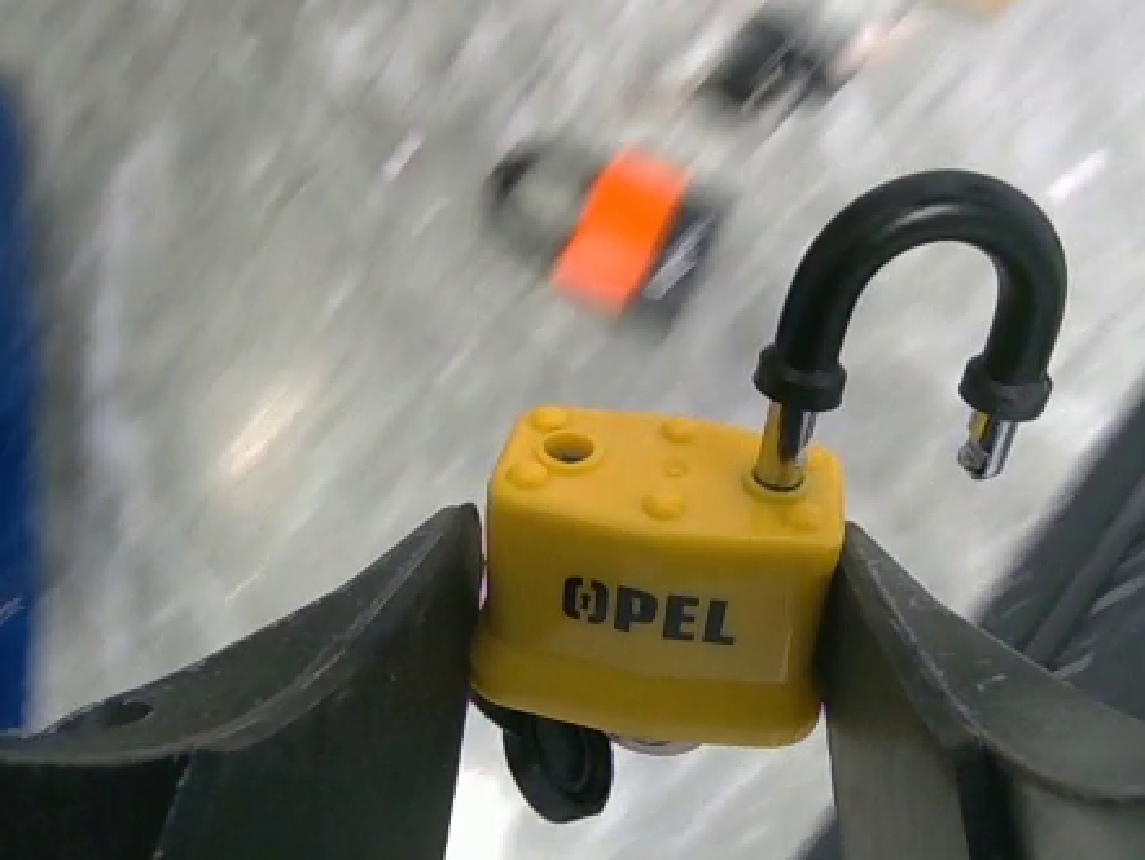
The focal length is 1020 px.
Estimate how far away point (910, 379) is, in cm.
36.3
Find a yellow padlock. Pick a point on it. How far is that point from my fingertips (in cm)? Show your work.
Where the fingertips would meet: pixel (658, 539), depth ~ 14.9 cm
Yellow padlock: pixel (664, 547), depth ~ 12.1 cm
Ahead = object depth - fingertip depth = 12.1 - 14.9 = -2.8 cm
Right of the fingertips ~ 0.2 cm
Down from the fingertips ~ -0.2 cm
Distance = sqrt(ahead**2 + right**2 + down**2) = sqrt((-2.8)**2 + 0.2**2 + (-0.2)**2) = 2.8 cm
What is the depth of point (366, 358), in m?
0.317
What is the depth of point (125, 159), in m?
0.299
